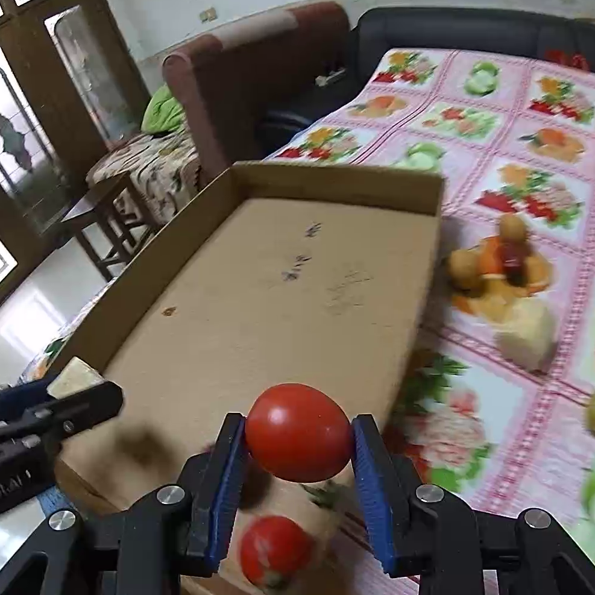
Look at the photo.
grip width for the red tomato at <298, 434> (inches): 1.4
